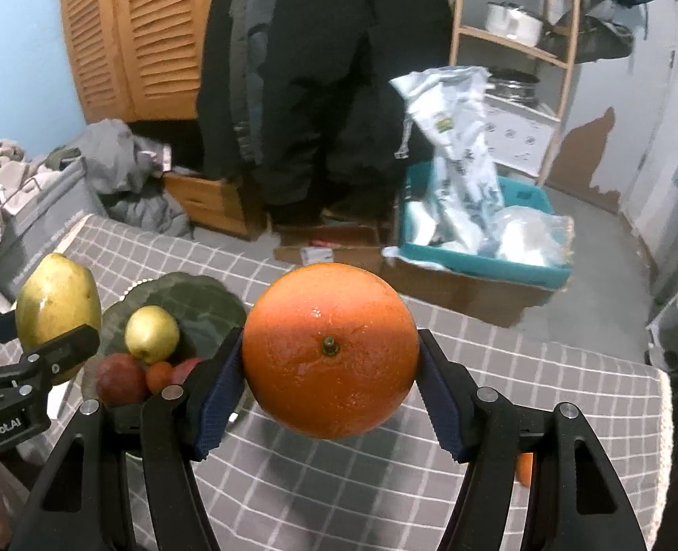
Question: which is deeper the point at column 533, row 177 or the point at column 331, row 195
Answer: point at column 331, row 195

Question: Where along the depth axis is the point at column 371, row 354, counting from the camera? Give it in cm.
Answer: 8.9

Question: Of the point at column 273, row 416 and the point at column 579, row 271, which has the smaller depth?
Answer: point at column 273, row 416

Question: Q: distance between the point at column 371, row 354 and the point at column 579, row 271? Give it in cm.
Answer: 128.9

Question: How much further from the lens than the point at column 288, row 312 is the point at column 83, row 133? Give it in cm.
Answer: 50.4

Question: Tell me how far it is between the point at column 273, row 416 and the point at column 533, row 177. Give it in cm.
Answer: 79.9

